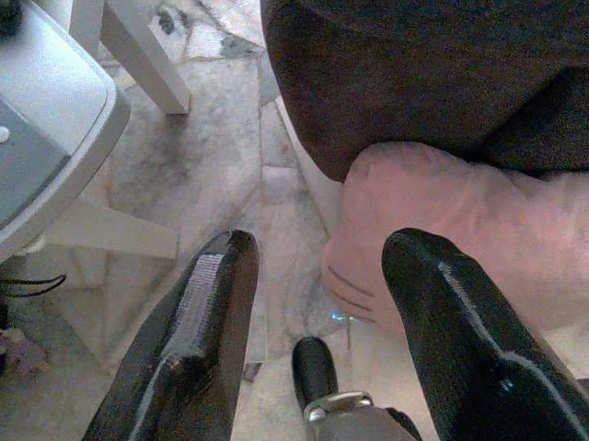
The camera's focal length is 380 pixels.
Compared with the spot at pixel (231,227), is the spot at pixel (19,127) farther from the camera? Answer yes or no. No
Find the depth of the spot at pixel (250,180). 0.714 meters.
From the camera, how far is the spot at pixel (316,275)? Around 0.671 meters.
